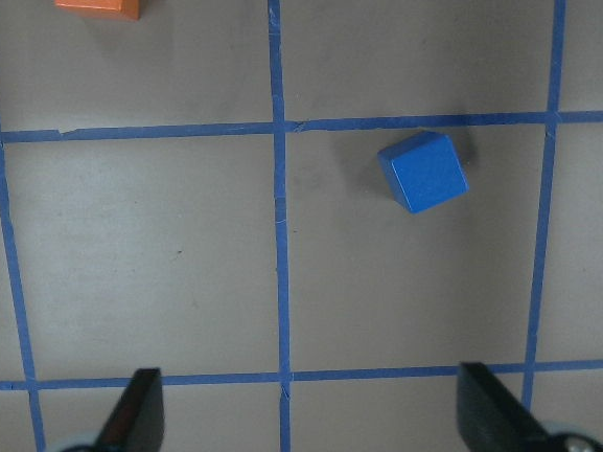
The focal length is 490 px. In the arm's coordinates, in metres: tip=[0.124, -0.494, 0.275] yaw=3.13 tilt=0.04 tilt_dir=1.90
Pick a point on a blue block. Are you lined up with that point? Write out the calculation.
Blue block: pixel (422, 170)
Going straight down, the gripper lands at: (282, 223)
Gap right in the picture ≈ 0.107 m
Gap up in the picture ≈ 0.050 m
Picture right, in the arm's axes = (cos(yaw), sin(yaw)) = (cos(3.13), sin(3.13)) = (-1.000, 0.012)
Picture up, in the arm's axes = (-sin(yaw), cos(yaw)) = (-0.012, -1.000)
Move = gap right × picture right + gap up × picture up = 0.107 × (-1.000, 0.012) + 0.050 × (-0.012, -1.000) = (-0.108, -0.049) m
Target = tip + move = (0.124, -0.494) + (-0.108, -0.049) = (0.016, -0.543) m
Distance to move = √((-0.108)² + (-0.049)²) = 0.119 m
Lined up (within 0.02 m)? 0.119 ≥ 0.02, so no
